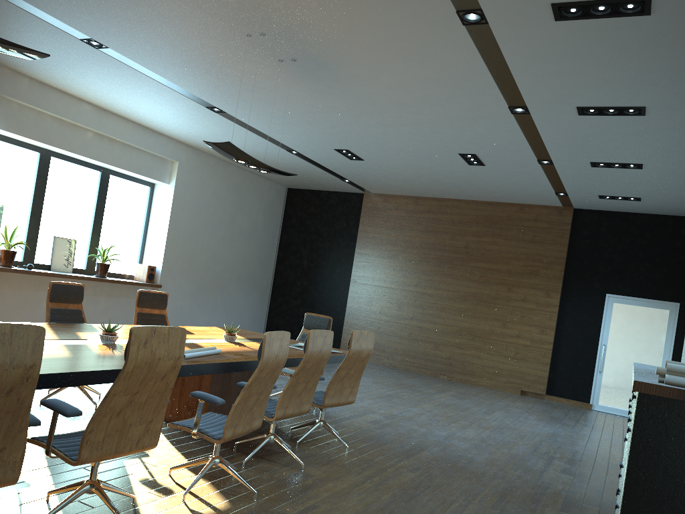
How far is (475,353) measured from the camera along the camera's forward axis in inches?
469

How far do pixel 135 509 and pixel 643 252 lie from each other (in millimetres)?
10106

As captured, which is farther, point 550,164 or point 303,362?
point 550,164

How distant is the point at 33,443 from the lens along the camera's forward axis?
3.11 metres

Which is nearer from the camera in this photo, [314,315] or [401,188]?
[314,315]

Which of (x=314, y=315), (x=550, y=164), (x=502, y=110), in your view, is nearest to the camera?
(x=502, y=110)

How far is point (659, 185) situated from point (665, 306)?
2849mm

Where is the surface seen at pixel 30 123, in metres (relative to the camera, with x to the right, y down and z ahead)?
(-4.46, -2.30, 8.46)

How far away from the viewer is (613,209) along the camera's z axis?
11.0 metres

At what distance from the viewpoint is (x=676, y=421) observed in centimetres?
295

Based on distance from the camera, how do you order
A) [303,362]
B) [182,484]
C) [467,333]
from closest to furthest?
[182,484] < [303,362] < [467,333]

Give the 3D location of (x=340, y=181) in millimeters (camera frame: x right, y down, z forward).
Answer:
(-35, -2151, 12337)

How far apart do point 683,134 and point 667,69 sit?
1.79m

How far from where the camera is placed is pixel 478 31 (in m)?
4.83

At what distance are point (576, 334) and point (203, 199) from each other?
7.65 m

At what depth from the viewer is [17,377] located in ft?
7.89

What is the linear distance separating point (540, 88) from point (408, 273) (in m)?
7.09

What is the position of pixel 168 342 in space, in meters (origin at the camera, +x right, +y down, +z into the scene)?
(-0.93, 0.31, 3.18)

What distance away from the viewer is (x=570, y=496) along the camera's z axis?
514cm

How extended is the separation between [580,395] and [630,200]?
12.1 ft

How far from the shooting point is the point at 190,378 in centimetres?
542

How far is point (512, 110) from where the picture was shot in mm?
6529

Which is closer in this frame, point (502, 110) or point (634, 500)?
point (634, 500)
